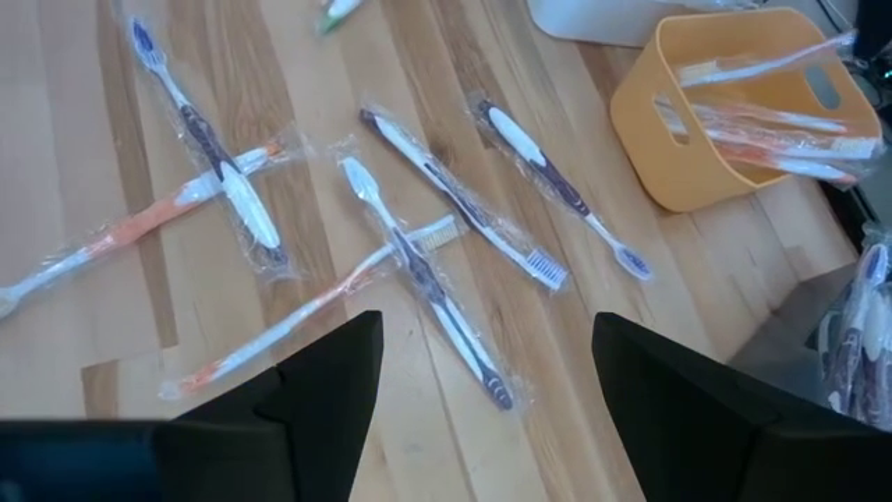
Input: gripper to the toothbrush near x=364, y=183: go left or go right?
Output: left
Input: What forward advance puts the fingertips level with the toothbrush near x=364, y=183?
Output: around 18.4 cm
